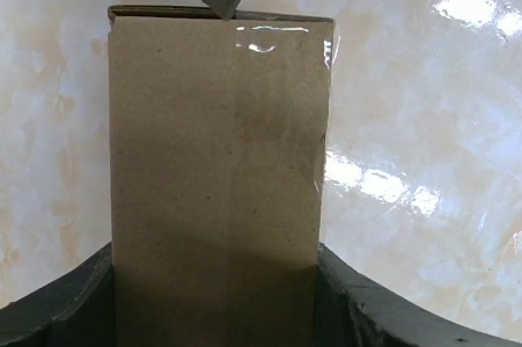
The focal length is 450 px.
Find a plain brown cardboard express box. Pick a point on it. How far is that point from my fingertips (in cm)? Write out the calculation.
Where the fingertips would meet: at (213, 245), depth ≈ 14.9 cm
Plain brown cardboard express box: at (219, 102), depth ≈ 10.2 cm
Forward = object depth − fingertip depth = 10.2 − 14.9 = -4.7 cm
Right of the fingertips ≈ 0.1 cm
Down from the fingertips ≈ -3.8 cm
Distance = √(forward² + right² + down²) = √((-4.7)² + 0.1² + (-3.8)²) = 6.0 cm
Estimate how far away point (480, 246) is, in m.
0.20
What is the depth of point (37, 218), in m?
0.21
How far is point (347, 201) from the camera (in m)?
0.20
